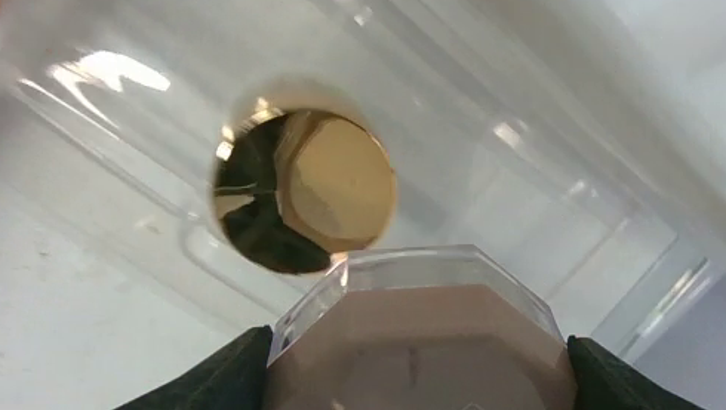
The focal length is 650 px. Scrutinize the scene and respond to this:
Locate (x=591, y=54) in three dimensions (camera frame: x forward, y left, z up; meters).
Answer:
(0.314, -0.113, 0.074)

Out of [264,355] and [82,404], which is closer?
[264,355]

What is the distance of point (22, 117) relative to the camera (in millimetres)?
293

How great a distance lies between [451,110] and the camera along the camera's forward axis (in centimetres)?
31.6

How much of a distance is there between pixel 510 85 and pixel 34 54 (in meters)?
0.208

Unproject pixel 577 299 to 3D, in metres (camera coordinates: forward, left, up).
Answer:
(0.367, -0.127, -0.056)

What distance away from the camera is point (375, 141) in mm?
191

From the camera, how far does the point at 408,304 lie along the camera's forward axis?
11.4cm

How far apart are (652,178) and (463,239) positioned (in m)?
0.113

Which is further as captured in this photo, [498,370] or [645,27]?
[645,27]

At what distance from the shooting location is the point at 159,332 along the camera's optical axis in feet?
1.106

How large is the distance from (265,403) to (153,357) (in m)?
0.237

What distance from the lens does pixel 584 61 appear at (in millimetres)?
314

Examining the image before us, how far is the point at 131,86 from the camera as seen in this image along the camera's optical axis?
0.294 m

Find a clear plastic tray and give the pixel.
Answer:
(62, 101)

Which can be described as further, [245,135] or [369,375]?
[245,135]

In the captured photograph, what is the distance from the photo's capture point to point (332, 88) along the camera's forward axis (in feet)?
1.000

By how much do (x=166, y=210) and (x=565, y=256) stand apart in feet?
0.696
